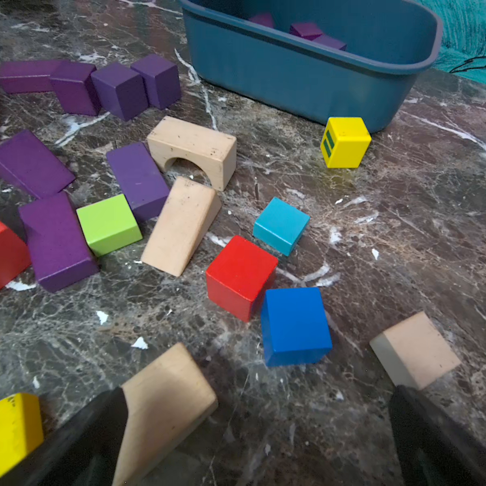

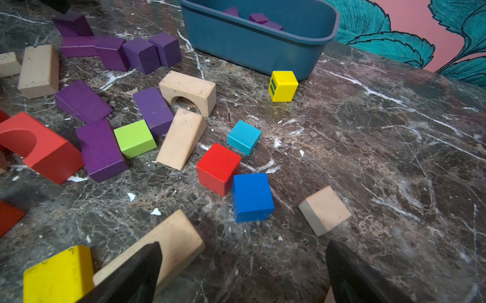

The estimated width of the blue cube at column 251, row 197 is 0.03 metres.
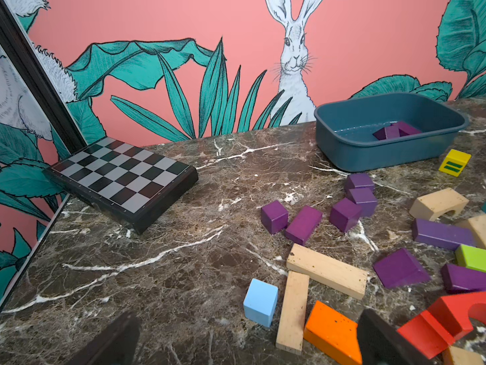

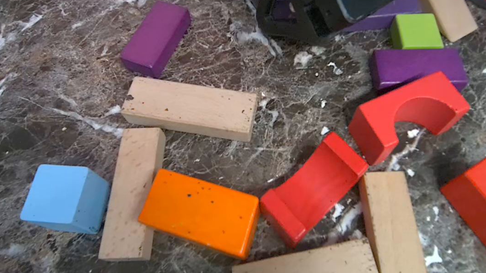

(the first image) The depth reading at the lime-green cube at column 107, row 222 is 0.17 metres.
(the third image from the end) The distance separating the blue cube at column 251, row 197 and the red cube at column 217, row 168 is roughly 0.04 metres.
